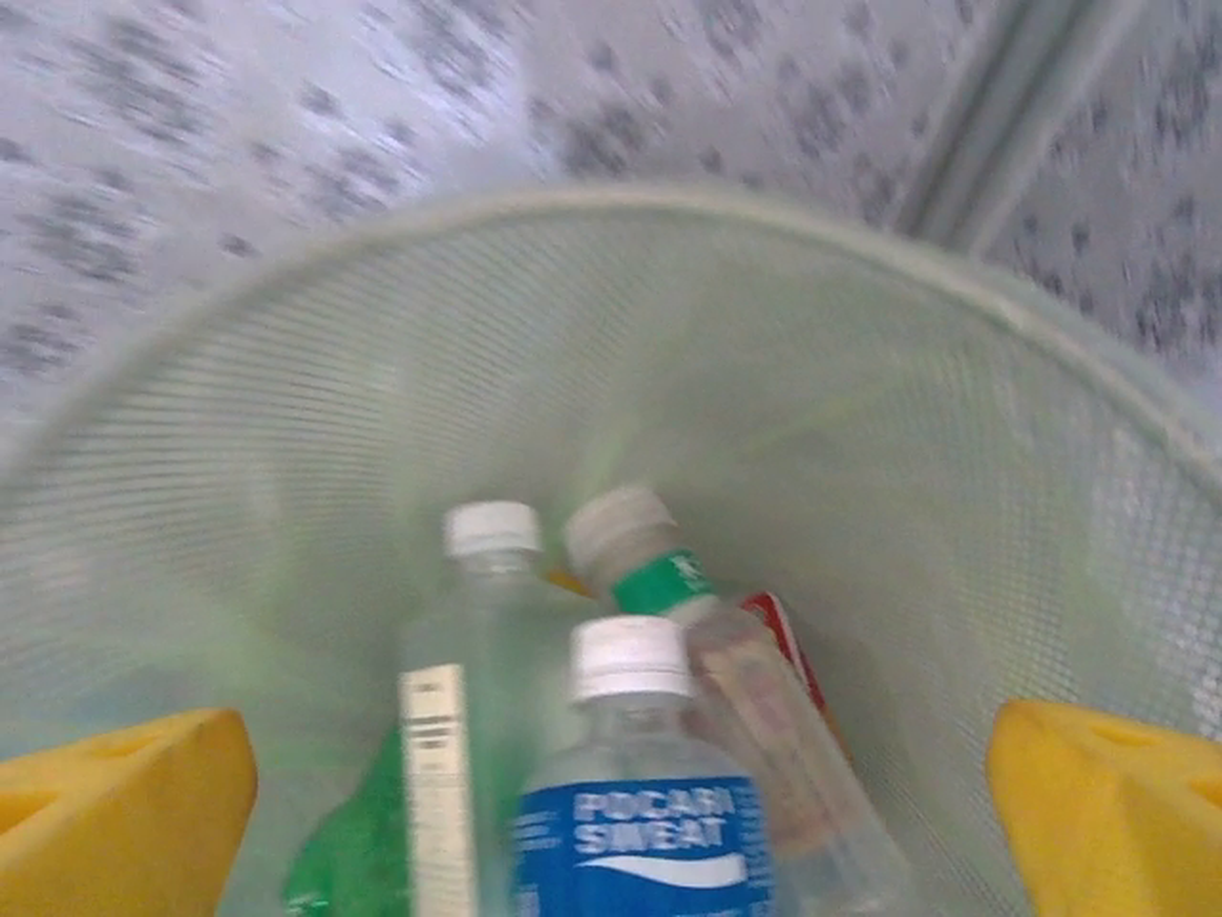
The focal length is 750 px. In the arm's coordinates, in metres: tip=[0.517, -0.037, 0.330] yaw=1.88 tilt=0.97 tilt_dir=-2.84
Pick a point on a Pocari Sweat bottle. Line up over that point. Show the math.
Pocari Sweat bottle: pixel (638, 822)
Where the gripper would land: (618, 810)
Offset right in the picture ~ 0.004 m
Offset up in the picture ~ -0.002 m
Picture right, in the arm's axes = (cos(yaw), sin(yaw)) = (cos(1.88), sin(1.88)) = (-0.304, 0.953)
Picture up, in the arm's axes = (-sin(yaw), cos(yaw)) = (-0.953, -0.304)
Move = offset right * picture right + offset up * picture up = 0.004 * (-0.304, 0.953) + (-0.002) * (-0.953, -0.304) = (0.001, 0.004) m
Goal = tip + move = (0.517, -0.037) + (0.001, 0.004) = (0.518, -0.033) m
Distance to move = sqrt(0.001**2 + 0.004**2) = 0.004 m
Lined up before the move (within 0.02 m)? 0.004 < 0.02, so yes
